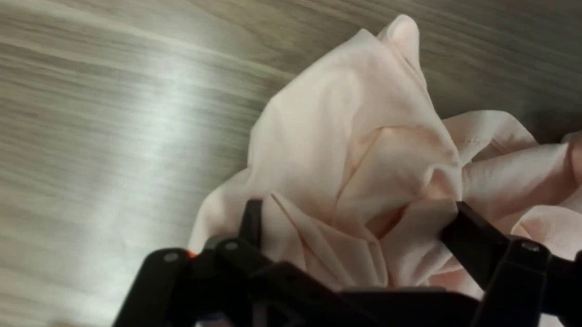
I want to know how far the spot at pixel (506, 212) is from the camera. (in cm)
Close to 18.1 cm.
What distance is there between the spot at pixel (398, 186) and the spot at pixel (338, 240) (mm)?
I'd say 38 mm.
